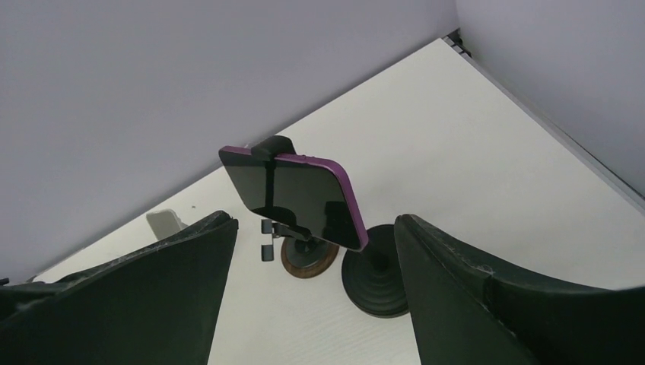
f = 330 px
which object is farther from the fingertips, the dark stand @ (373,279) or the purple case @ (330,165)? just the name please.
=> dark stand
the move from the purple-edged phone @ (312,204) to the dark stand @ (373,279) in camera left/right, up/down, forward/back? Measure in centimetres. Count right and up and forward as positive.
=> (6.8, -9.9, 15.6)
